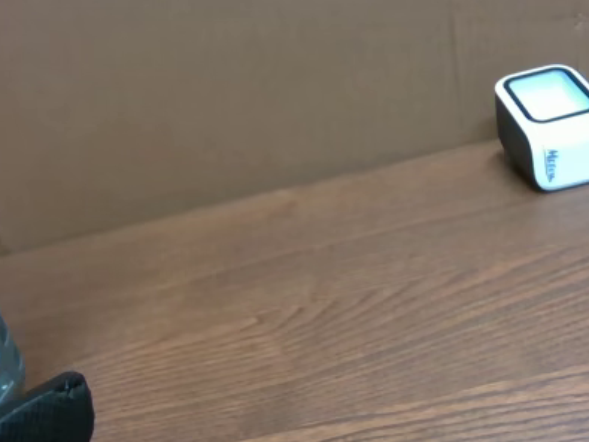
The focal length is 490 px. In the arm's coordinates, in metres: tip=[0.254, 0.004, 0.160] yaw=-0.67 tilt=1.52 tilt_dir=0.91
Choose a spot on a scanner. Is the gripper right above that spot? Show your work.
Scanner: at (559, 129)
Where the gripper would land: below the image
Error right in the image ≈ 0.189 m
Error up in the image ≈ 0.375 m
Image right, in the arm's axes = (cos(yaw), sin(yaw)) = (cos(-0.67), sin(-0.67)) = (0.784, -0.621)
Image up, in the arm's axes = (-sin(yaw), cos(yaw)) = (0.621, 0.784)
Move = error right * image right + error up * image up = 0.189 * (0.784, -0.621) + 0.375 * (0.621, 0.784) = (0.381, 0.177) m
Goal = tip + move = (0.254, 0.004) + (0.381, 0.177) = (0.635, 0.181) m
Length of the move = sqrt(0.381^2 + 0.177^2) = 0.420 m
Lined up (within 0.02 m)? 0.420 >= 0.02, so no
